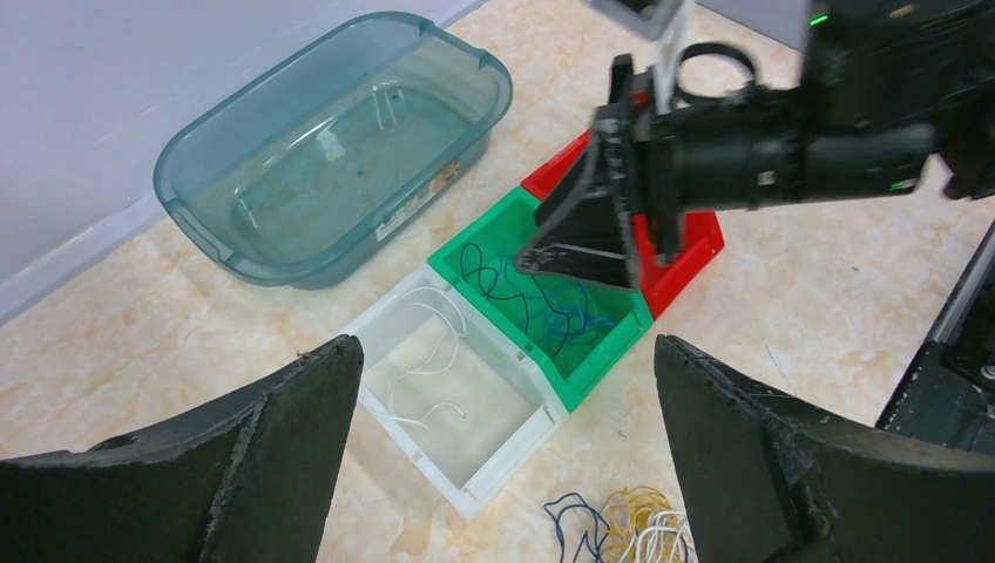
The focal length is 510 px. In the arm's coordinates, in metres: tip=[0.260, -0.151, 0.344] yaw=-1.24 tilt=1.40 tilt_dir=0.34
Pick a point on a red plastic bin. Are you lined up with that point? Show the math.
Red plastic bin: at (664, 280)
Where the gripper would land if lowered vertically: (529, 500)
Gap right in the image ≈ 0.133 m
Gap up in the image ≈ 0.184 m
Image right, in the arm's axes = (cos(yaw), sin(yaw)) = (cos(-1.24), sin(-1.24)) = (0.325, -0.946)
Image up, in the arm's axes = (-sin(yaw), cos(yaw)) = (0.946, 0.325)
Move = gap right × image right + gap up × image up = 0.133 × (0.325, -0.946) + 0.184 × (0.946, 0.325) = (0.217, -0.066) m
Target = tip + move = (0.260, -0.151) + (0.217, -0.066) = (0.477, -0.217) m
Length of the move = √(0.217² + (-0.066)²) = 0.227 m
Lined up (within 0.02 m)? 0.227 ≥ 0.02, so no
